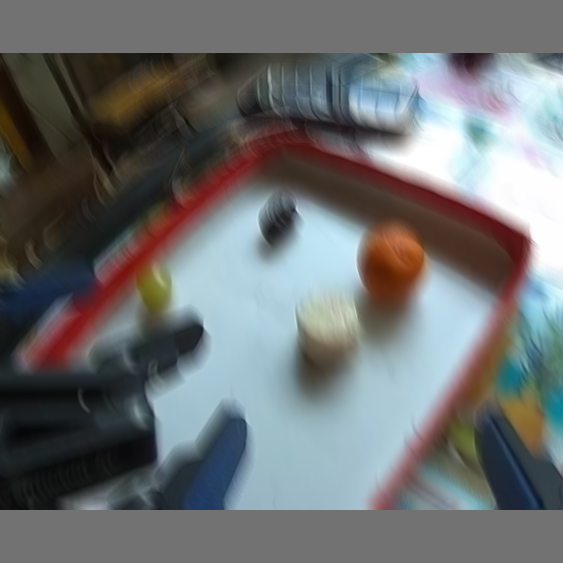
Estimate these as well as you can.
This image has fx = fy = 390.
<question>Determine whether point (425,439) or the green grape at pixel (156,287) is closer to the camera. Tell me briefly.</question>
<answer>Point (425,439) is closest.</answer>
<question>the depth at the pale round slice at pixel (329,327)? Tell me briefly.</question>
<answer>Approximately 7.1 inches.</answer>
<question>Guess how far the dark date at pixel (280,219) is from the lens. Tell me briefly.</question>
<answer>9.5 inches, roughly.</answer>
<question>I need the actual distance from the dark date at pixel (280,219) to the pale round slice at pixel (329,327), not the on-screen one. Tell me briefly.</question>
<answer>That's roughly 3.5 inches.</answer>
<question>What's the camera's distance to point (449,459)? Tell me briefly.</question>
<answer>Maybe 6.0 inches.</answer>
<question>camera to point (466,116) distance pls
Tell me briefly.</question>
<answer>Roughly 12.1 inches.</answer>
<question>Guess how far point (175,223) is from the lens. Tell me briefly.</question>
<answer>Roughly 10.1 inches.</answer>
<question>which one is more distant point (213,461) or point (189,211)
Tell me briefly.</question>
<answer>Point (189,211), I'd say.</answer>
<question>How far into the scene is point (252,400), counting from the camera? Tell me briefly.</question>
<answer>About 7.5 inches.</answer>
